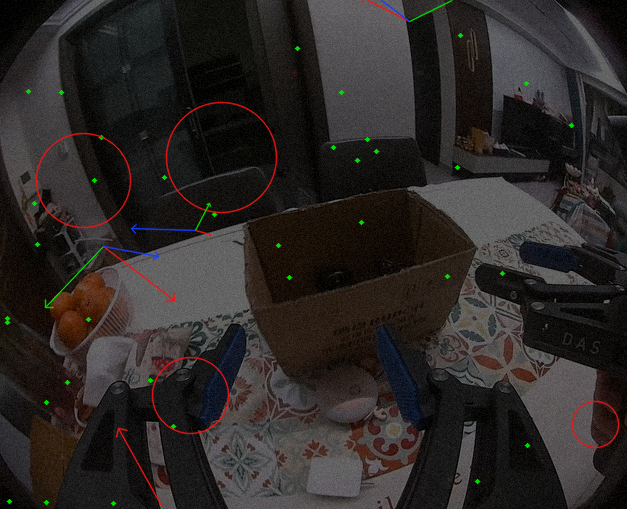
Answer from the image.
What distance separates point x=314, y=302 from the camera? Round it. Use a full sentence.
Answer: Point x=314, y=302 sits 19 centimetres from the camera.
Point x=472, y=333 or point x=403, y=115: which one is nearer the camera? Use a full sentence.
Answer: Looking at point x=472, y=333 and point x=403, y=115, what sits nearer the lens is point x=472, y=333.
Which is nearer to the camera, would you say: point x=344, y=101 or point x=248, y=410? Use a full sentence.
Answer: Looking at point x=344, y=101 and point x=248, y=410, what sits nearer the lens is point x=248, y=410.
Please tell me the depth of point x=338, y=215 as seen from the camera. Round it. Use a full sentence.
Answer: The distance from the camera to point x=338, y=215 comes out to 31 centimetres.
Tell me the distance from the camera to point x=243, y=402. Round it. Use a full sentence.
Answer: Relative to the camera, point x=243, y=402 sits at a depth of 27 centimetres.
